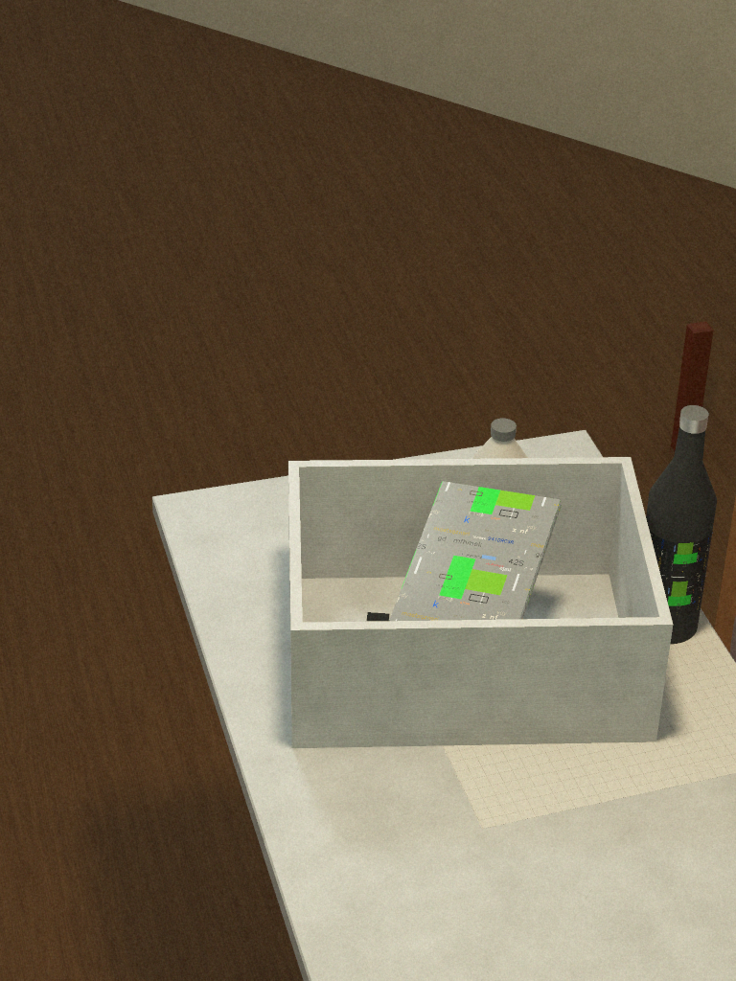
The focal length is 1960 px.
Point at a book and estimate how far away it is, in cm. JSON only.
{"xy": [477, 556], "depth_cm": 219.0}
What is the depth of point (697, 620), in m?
2.290
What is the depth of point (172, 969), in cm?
306.2
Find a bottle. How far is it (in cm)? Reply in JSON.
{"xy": [683, 523], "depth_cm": 218.1}
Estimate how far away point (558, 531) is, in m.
2.341
